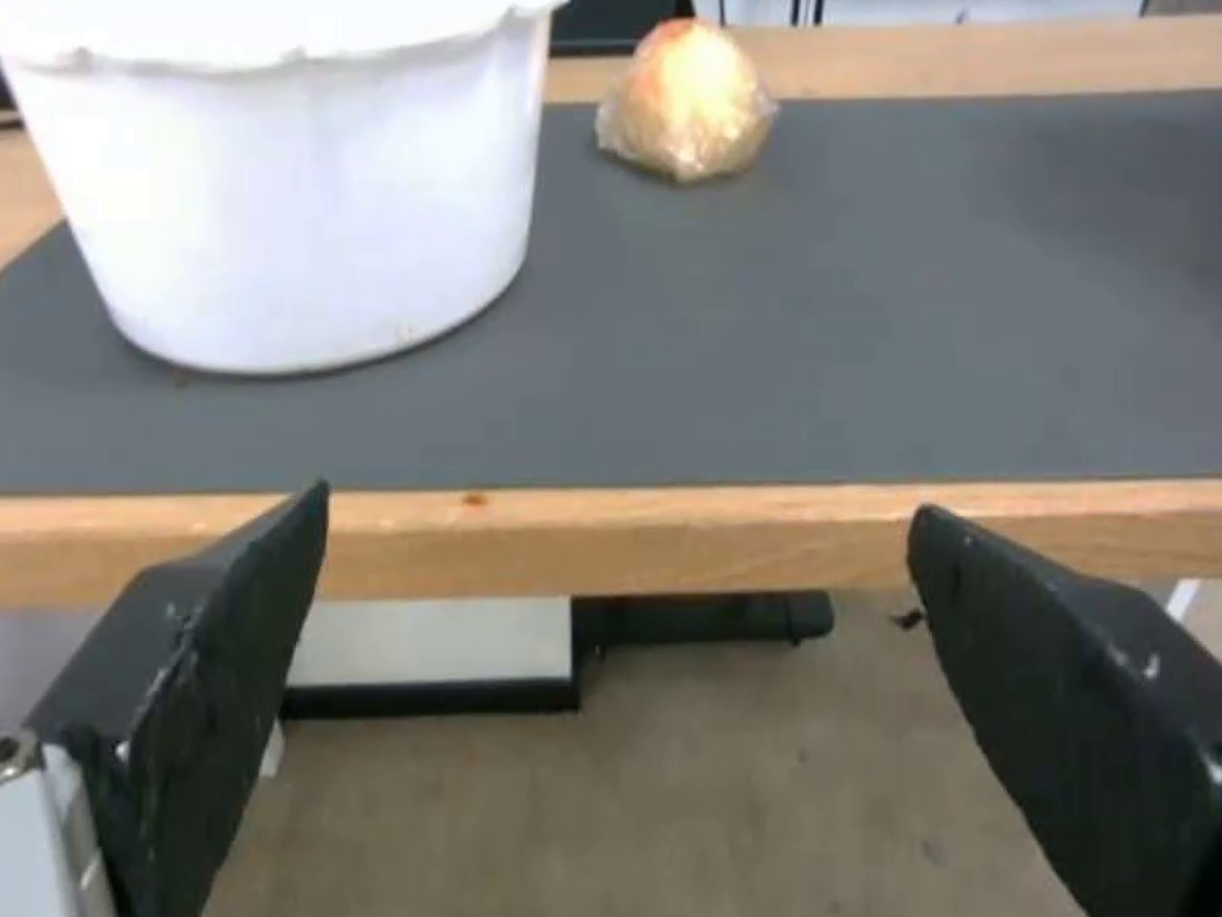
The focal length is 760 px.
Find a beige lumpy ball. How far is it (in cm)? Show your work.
Position in the image: (691, 113)
Edges: (626, 71), (766, 137)
Span in the image = √((766 − 626)² + (137 − 71)²) = 155 px
True span ≈ 8.5 cm
Depth = focal length × true span / span in the image = 760 × 8.5 / 155 = 41.7 cm
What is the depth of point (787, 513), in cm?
25.0
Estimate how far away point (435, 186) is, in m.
0.28
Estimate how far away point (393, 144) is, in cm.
26.5
